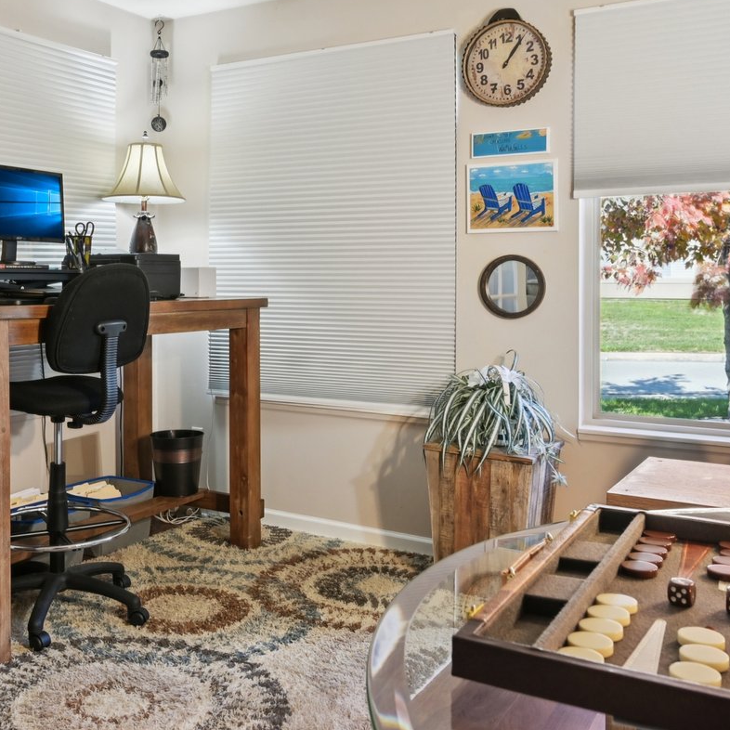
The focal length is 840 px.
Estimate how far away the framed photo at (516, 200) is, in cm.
333.2
